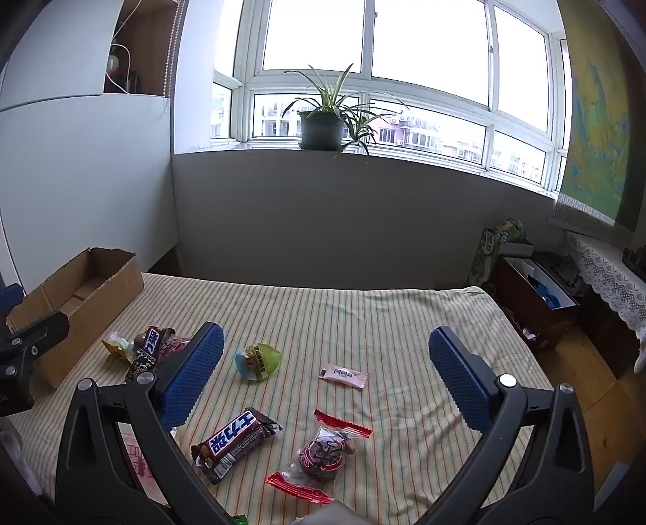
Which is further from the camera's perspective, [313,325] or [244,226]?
[244,226]

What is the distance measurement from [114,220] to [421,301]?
70.4 cm

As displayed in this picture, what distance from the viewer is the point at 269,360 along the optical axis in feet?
0.801

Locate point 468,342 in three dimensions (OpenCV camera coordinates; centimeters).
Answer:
(19.6, 11.9, 28.2)

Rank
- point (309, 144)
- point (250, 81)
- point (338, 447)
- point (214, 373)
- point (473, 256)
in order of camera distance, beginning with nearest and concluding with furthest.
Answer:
point (338, 447)
point (214, 373)
point (309, 144)
point (473, 256)
point (250, 81)

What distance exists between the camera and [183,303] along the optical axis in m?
0.326

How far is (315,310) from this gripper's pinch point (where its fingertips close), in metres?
0.219

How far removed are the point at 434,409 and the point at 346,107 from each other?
697 millimetres

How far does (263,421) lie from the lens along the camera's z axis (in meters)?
0.177

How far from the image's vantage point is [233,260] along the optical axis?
0.830 m

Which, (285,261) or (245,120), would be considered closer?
(285,261)

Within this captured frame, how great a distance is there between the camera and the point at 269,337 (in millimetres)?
292

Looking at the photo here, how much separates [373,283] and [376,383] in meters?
0.641

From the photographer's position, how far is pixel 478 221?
29.78 inches

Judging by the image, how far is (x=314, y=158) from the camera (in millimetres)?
685

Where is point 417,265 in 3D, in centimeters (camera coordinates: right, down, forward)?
(33.1, 3.9, 83.7)

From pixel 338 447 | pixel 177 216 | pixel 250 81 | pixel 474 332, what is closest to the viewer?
pixel 338 447

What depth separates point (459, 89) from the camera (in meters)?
1.160

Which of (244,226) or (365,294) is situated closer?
(365,294)

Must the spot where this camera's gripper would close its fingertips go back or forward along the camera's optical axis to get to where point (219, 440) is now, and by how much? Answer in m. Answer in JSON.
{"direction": "forward", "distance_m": 0.021}

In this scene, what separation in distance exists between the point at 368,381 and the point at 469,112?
65.20 inches

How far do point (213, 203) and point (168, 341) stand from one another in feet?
1.979

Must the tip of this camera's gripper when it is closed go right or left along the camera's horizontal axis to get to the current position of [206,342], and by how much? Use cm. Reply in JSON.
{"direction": "left", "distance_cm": 4.7}

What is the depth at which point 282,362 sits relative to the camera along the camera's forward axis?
0.853 feet

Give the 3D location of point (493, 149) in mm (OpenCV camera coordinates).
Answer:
(1148, -715, 1291)

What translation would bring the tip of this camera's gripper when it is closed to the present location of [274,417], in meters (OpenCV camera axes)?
(-0.048, 0.118, 0.067)

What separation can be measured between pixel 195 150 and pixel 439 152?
138.8 cm
